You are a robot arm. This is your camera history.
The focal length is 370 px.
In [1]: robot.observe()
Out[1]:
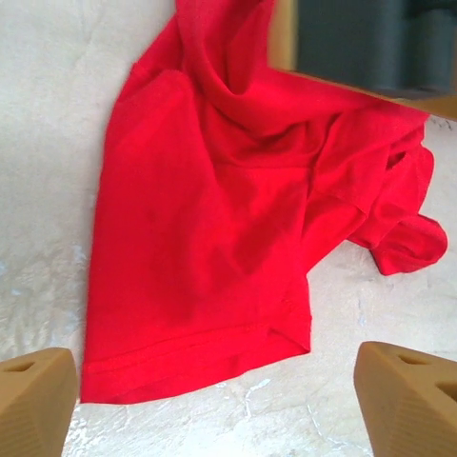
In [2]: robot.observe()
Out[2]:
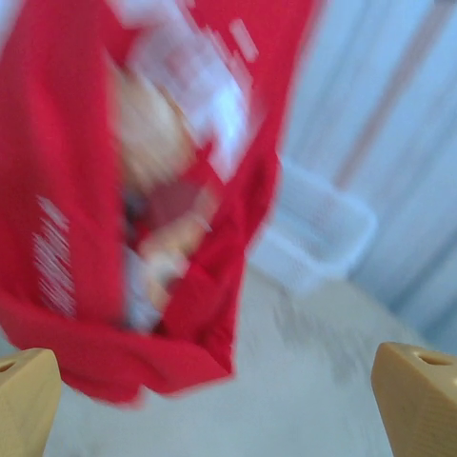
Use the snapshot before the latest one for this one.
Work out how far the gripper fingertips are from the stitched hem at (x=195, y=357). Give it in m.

0.119 m

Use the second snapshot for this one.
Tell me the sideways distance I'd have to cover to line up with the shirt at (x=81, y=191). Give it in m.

0.066 m to the left

